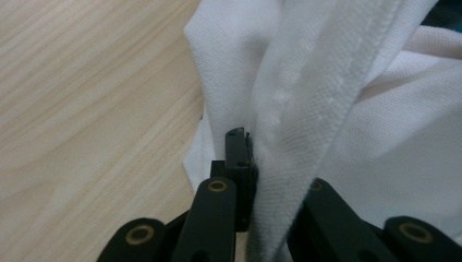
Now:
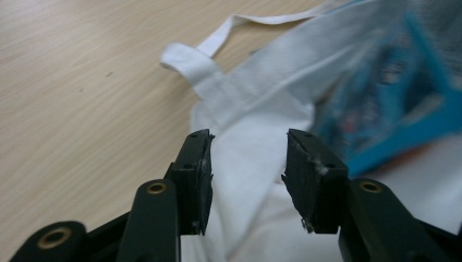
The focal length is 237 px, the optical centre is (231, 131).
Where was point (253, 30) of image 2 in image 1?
out of view
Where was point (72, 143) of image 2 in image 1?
[12, 22]
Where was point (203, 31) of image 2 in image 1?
out of view
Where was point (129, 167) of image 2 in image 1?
[110, 53]
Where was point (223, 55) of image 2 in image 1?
out of view
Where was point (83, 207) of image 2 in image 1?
[49, 116]
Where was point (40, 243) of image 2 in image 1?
on the gripper
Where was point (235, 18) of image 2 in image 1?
out of view
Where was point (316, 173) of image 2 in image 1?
on the gripper
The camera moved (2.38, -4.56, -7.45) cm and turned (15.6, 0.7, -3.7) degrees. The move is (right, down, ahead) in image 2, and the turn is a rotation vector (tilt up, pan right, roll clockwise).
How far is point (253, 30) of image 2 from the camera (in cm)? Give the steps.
Match in image 1: out of view, so can't triangulate
Estimated depth: about 30.9 cm
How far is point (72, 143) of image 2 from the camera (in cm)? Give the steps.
Match in image 1: (12, 22)
Lens distortion: small
Without the rotation = (12, 22) rotated by (-15.6, -0.7, 3.7) degrees = (31, 80)
Disparity in y = 80 - 143 = -63 px
Pixels from centre = 80 - 131 = -51 px
Depth = (focal length * move down - pixels from centre * move ahead) / disparity = (237 * (-4.56) - (-51) * (-7.45)) / (-63) = (-1080.72 - 379.95) / (-63) = -1460.67 / (-63) = 23.2 cm
